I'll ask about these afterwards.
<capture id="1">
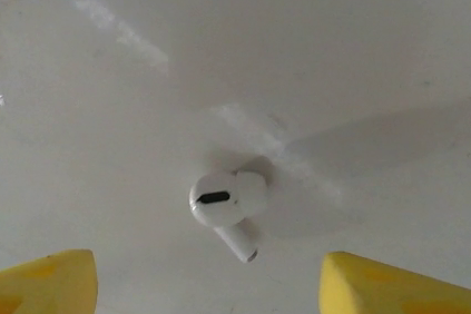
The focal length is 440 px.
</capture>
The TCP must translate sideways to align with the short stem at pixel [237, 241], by 1 cm to the right.
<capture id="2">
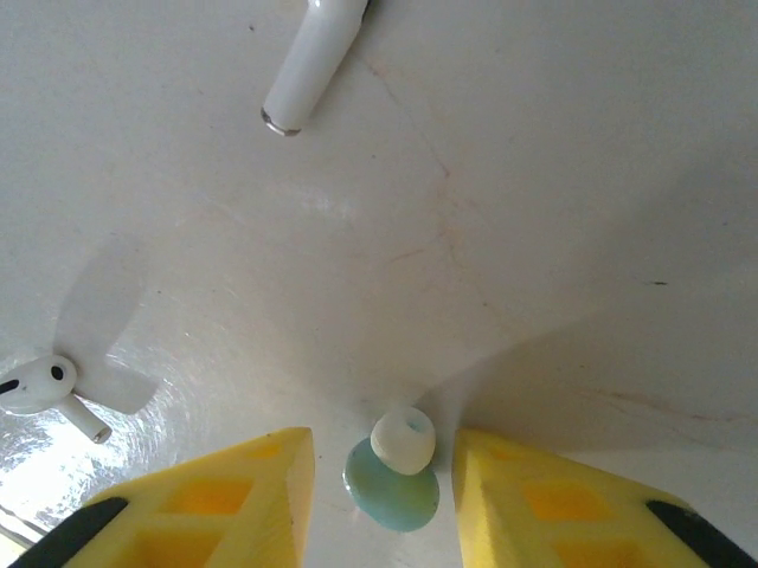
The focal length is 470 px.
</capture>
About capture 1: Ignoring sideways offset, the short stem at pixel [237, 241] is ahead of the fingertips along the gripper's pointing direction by 4 cm.
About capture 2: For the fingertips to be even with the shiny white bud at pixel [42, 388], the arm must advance 3 cm.
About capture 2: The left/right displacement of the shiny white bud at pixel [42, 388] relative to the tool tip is 10 cm to the left.
